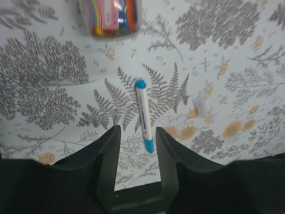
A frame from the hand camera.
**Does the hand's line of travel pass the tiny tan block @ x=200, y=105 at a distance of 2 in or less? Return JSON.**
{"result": false}

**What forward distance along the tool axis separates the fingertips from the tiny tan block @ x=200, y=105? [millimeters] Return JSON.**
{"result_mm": 92}

